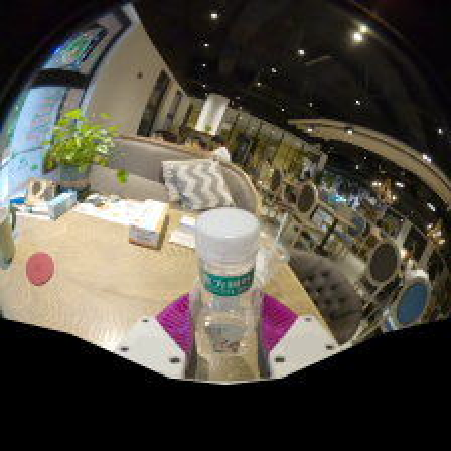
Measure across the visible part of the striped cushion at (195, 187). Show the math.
True size ≈ 34.8 cm
Edge pixels: (178, 190), (224, 183)
Size in the image = √((224 − 178)² + (190 − 183)²) = 47 px
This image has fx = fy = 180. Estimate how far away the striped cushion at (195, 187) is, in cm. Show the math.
Depth = focal length × true size ÷ size in the image = 180 × 34.8 ÷ 47 = 133.3 cm
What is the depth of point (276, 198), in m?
3.08
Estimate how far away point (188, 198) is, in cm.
118.1
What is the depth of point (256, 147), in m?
5.90
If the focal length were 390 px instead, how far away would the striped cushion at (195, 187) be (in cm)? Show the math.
Depth = focal length × true size ÷ size in the image = 390 × 34.8 ÷ 47 = 288.8 cm
